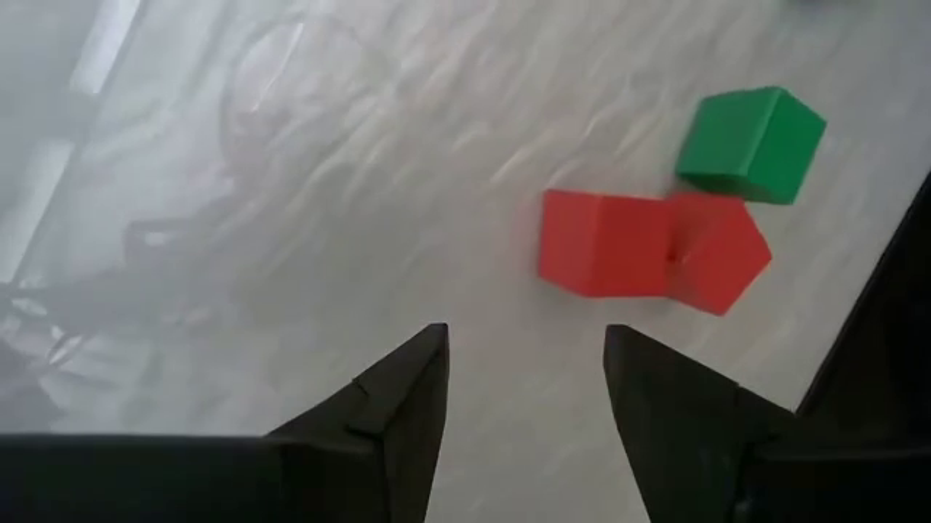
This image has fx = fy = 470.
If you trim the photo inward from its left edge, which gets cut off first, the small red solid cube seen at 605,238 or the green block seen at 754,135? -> The small red solid cube
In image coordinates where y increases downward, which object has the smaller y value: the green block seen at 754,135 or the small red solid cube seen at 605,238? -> The green block
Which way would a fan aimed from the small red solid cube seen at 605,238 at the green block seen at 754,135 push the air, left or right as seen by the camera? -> Right
